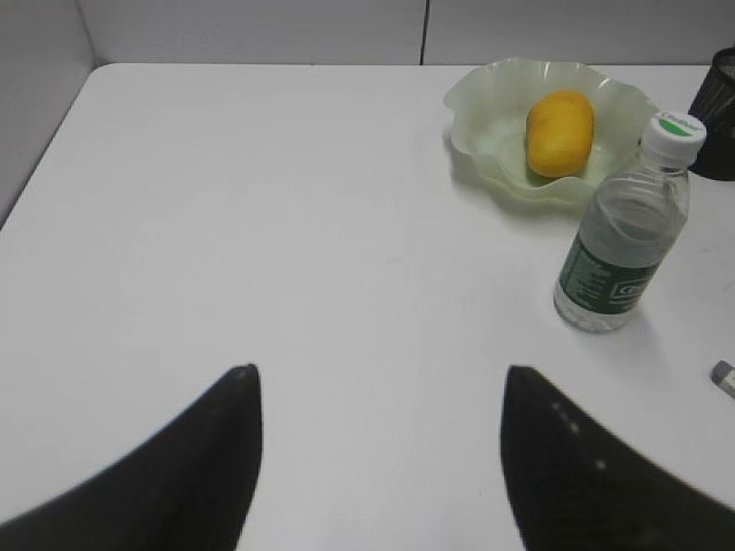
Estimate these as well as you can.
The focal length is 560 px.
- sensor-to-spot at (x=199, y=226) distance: 19.4 inches.
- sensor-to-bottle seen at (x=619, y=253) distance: 14.5 inches.
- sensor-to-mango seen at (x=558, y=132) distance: 20.7 inches.
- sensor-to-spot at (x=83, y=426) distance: 14.4 inches.
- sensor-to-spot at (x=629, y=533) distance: 2.5 inches.
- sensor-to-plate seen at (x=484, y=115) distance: 23.2 inches.
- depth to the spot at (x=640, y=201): 13.7 inches.
